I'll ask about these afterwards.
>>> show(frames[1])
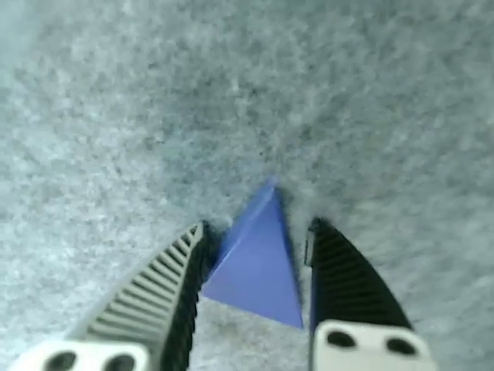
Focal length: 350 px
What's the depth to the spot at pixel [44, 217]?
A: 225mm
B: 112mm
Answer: B: 112mm
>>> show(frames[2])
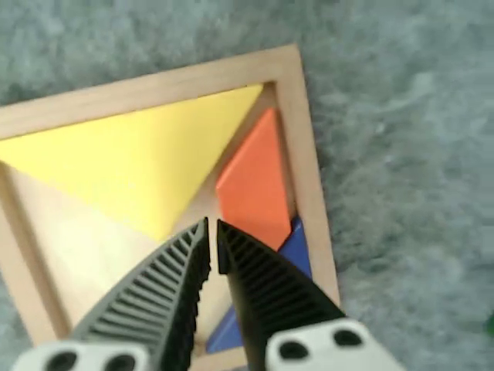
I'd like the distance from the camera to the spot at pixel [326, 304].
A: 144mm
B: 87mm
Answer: B: 87mm
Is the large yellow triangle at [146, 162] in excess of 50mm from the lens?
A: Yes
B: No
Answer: A: Yes
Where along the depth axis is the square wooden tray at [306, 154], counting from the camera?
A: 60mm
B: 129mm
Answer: B: 129mm
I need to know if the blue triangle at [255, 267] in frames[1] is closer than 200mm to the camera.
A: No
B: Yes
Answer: B: Yes
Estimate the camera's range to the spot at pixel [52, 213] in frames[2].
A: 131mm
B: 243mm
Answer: A: 131mm
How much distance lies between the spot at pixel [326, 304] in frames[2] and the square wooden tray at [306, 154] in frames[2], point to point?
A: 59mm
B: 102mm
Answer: A: 59mm
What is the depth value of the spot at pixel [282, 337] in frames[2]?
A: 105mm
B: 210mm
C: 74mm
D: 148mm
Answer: C: 74mm
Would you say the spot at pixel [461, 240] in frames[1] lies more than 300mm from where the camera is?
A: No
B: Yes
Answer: A: No
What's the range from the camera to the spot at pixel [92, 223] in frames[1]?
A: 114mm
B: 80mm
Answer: A: 114mm
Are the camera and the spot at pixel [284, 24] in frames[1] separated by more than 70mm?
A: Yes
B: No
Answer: A: Yes
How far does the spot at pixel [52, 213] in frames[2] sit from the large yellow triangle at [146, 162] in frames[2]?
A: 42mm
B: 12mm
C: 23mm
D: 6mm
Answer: A: 42mm
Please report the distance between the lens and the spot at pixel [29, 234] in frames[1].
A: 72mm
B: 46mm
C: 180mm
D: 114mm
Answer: D: 114mm
